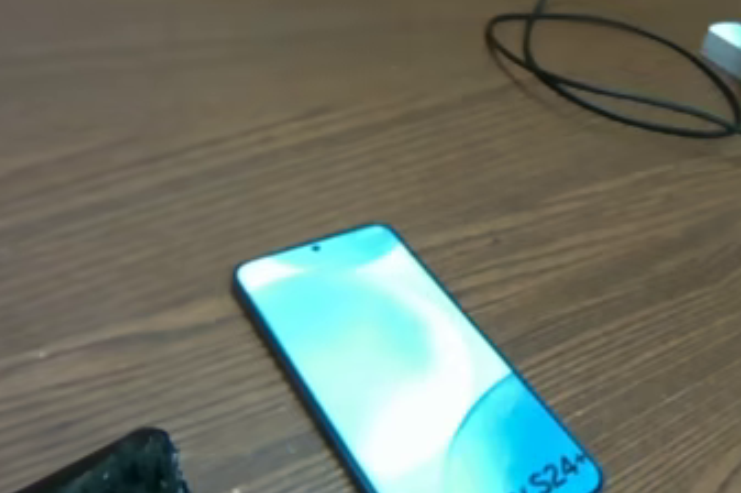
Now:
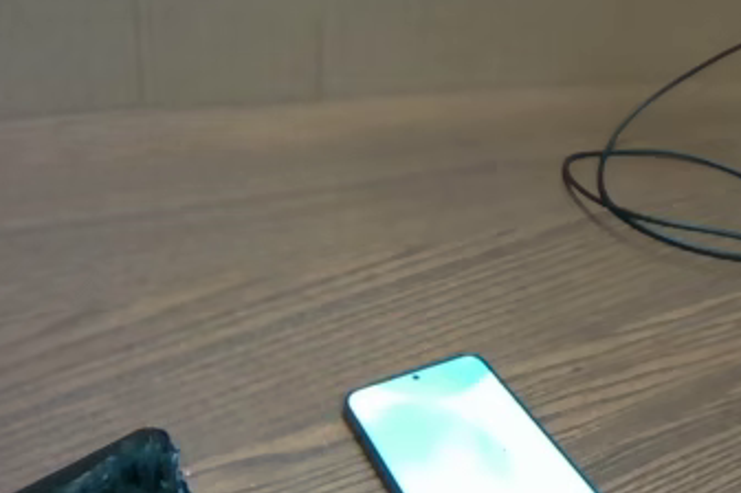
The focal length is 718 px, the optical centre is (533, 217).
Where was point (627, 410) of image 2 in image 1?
[549, 285]
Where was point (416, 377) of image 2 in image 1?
[316, 248]
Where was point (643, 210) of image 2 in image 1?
[573, 76]
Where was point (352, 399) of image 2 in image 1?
[242, 272]
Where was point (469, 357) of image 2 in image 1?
[377, 228]
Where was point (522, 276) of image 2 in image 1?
[438, 142]
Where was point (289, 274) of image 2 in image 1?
[169, 133]
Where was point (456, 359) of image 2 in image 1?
[362, 230]
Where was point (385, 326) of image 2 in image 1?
[283, 194]
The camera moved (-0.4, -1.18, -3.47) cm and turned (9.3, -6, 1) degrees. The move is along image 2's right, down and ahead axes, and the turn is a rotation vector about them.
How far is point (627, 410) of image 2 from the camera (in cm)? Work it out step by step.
Same point in image 1: (549, 285)
Lens distortion: small
With the camera's turn undone = (549, 285) rotated by (-9.3, 6, -1) degrees = (629, 406)
Shift in y = 406 - 410 = -4 px, too small to triangulate
Depth by eye: about 36.7 cm
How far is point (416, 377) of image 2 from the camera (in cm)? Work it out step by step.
Same point in image 1: (316, 248)
Lens distortion: small
With the camera's turn undone = (316, 248) rotated by (-9.3, 6, -1) degrees = (394, 368)
Shift in x = 394 - 416 = -22 px
Pixels from centre = 394 - 533 = -139 px
Depth = (focal length * move right - pixels from centre * move ahead) / shift = (718 * (-0.4) - (-139) * (-3.47)) / (-22) = (-287.2 - 482.33) / (-22) = -769.53 / (-22) = 35.0 cm
